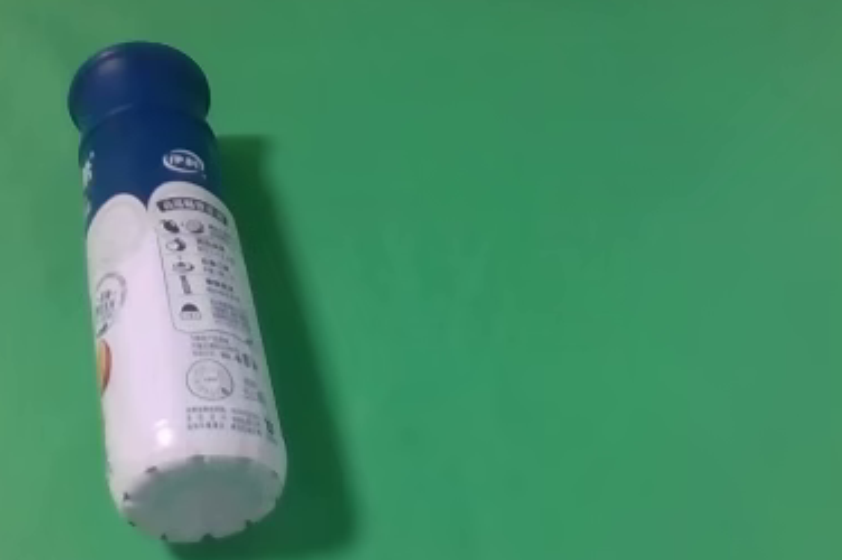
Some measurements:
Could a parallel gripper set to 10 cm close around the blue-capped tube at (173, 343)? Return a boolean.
true
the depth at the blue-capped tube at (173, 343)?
approximately 38.4 cm
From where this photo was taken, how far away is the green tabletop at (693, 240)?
approximately 48.3 cm
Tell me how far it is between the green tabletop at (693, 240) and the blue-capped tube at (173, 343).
approximately 20.0 cm
